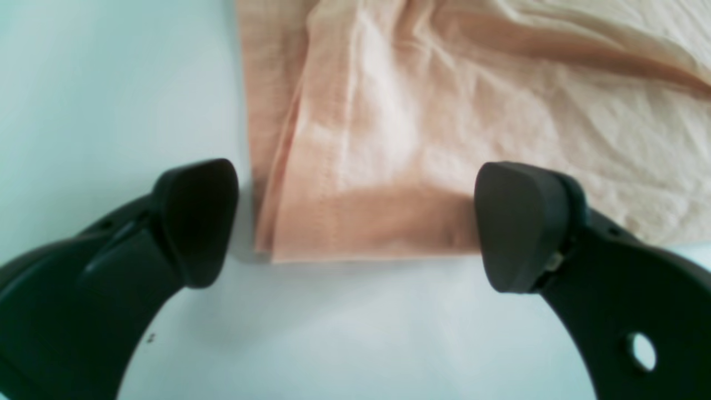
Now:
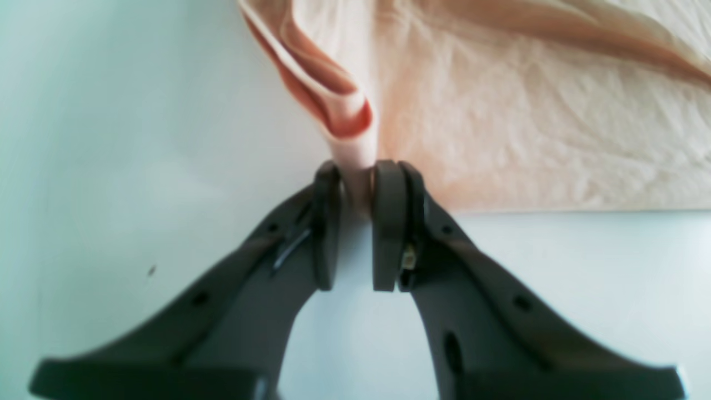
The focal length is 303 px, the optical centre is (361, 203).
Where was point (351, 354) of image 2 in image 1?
out of view
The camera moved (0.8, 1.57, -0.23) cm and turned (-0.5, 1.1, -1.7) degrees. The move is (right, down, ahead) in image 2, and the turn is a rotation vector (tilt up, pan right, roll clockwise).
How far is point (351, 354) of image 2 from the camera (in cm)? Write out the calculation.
Same point in image 1: out of view, so can't triangulate
Depth ≈ 10.8 cm
